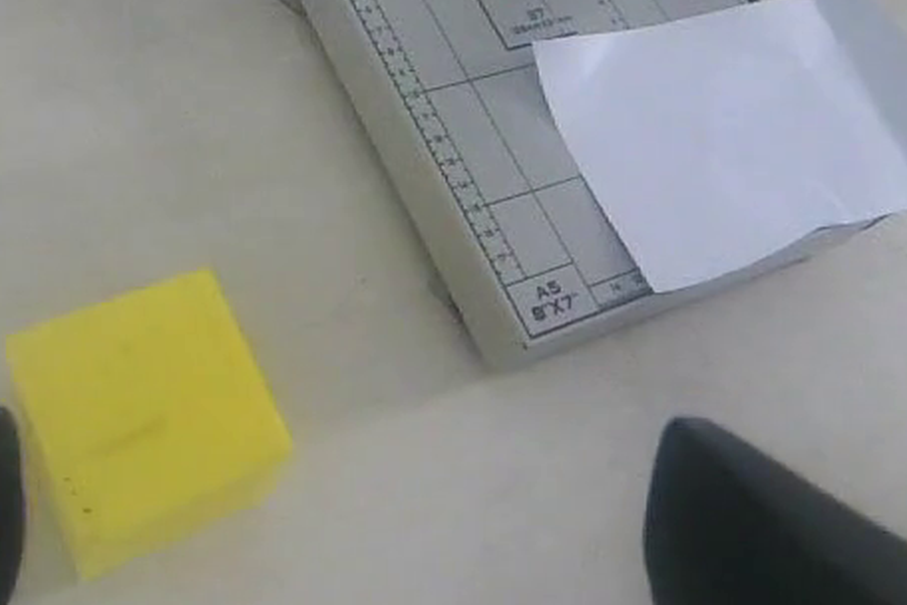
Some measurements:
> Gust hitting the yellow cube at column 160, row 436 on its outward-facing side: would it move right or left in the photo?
right
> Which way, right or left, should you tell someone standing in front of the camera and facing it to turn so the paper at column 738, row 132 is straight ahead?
left
